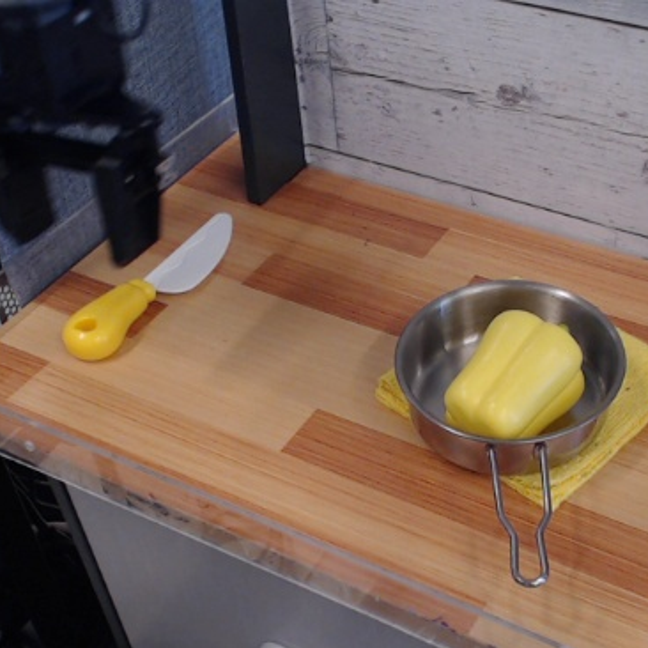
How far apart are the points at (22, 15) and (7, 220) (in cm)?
10.2
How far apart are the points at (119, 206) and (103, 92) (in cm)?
4.8
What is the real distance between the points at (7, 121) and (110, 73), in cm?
5.2
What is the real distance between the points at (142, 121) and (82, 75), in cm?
3.4
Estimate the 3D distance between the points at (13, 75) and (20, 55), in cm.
1.0
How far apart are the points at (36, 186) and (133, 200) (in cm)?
6.9
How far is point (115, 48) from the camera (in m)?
0.443
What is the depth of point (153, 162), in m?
0.431
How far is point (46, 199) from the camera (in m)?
0.486
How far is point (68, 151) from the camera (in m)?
0.441
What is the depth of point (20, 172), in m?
0.469
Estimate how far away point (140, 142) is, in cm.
43.2
